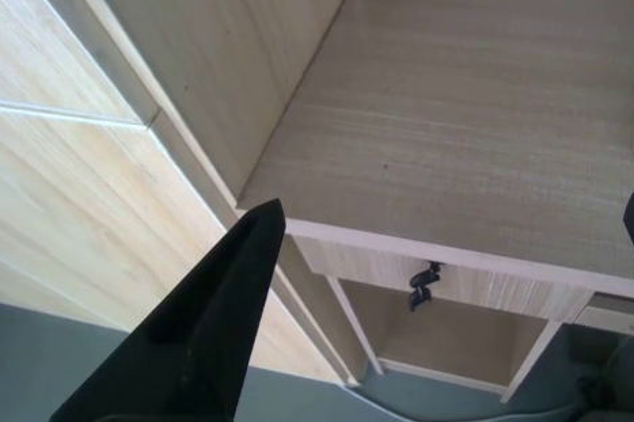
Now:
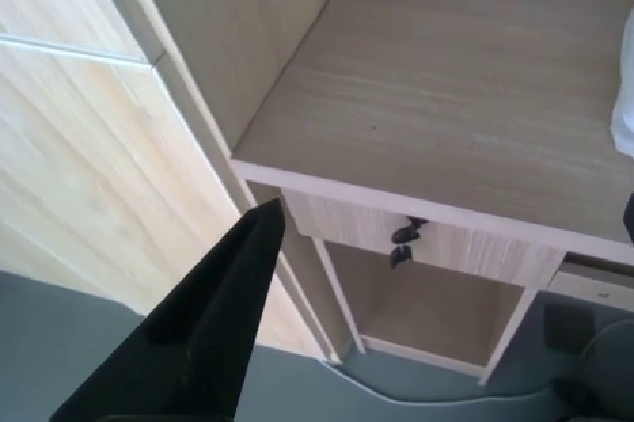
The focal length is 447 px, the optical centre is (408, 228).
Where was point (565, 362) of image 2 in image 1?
[588, 376]
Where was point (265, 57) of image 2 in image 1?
[267, 97]
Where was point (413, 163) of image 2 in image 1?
[428, 205]
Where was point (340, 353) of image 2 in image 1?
[357, 376]
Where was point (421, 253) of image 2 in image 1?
[441, 291]
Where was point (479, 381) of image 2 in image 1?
[502, 399]
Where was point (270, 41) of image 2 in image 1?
[272, 80]
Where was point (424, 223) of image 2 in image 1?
[443, 266]
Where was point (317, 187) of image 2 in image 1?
[327, 234]
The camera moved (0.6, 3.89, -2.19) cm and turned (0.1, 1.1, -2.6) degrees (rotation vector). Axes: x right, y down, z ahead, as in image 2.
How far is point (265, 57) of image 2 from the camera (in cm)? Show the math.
In image 1: (267, 97)
Lens distortion: small
Without the rotation = (267, 97) rotated by (-0.1, -1.1, 2.6) degrees = (264, 91)
Shift in y = 91 - 57 = 34 px
Pixels from centre = 91 - 228 = -137 px
Depth = (focal length × move down - pixels from centre × move ahead) / shift = (447 × 3.89 - (-137) × (-2.19)) / 34 = (1738.83 - 300.03) / 34 = 1438.8 / 34 = 42.3 cm
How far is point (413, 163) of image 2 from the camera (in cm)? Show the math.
In image 1: (428, 205)
Lens distortion: small
Without the rotation = (428, 205) rotated by (-0.1, -1.1, 2.6) degrees = (420, 207)
Shift in y = 207 - 163 = 44 px
Pixels from centre = 207 - 228 = -21 px
Depth = (focal length × move down - pixels from centre × move ahead) / shift = (447 × 3.89 - (-21) × (-2.19)) / 44 = (1738.83 - 45.99) / 44 = 1692.84 / 44 = 38.5 cm
